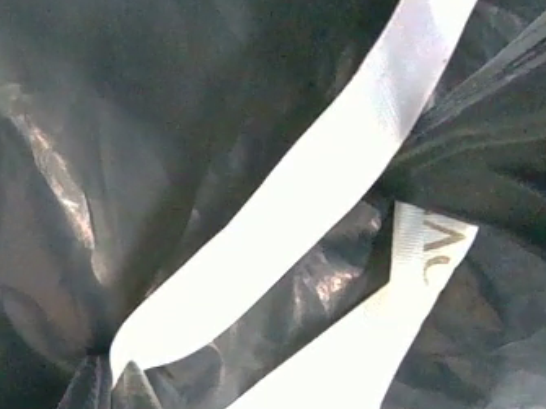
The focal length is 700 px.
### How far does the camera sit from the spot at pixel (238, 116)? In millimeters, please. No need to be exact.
approximately 169 millimeters

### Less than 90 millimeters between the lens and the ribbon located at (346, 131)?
no

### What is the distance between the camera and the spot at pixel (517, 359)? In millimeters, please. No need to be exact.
approximately 173 millimeters

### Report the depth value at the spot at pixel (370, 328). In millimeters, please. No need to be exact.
approximately 169 millimeters

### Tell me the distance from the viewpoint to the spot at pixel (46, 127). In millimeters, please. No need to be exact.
approximately 155 millimeters

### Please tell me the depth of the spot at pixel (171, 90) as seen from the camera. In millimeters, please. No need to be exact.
approximately 163 millimeters

